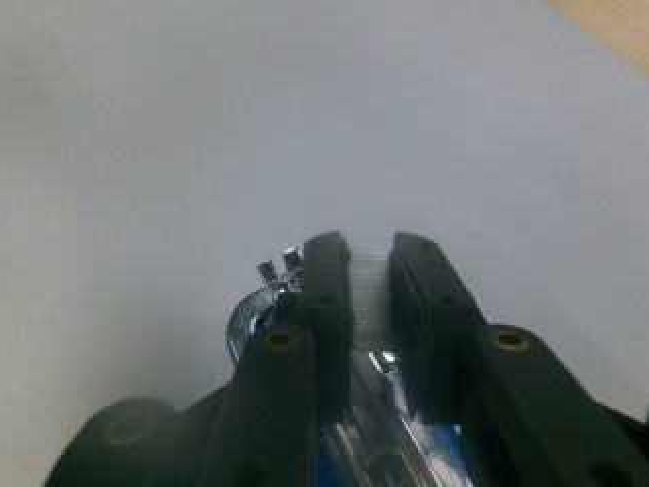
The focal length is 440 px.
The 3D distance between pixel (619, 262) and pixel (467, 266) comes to 2 inches.
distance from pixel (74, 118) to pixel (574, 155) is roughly 10 inches
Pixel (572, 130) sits 8 inches from the camera.
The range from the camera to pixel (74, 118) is 9 inches.
